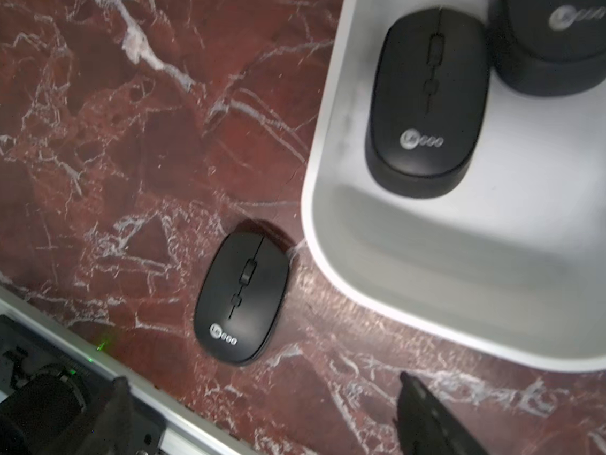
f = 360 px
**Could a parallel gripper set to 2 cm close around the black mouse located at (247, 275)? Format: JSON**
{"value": false}

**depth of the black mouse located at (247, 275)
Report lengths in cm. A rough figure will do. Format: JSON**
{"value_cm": 24}

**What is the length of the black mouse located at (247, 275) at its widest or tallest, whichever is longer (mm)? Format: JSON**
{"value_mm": 86}

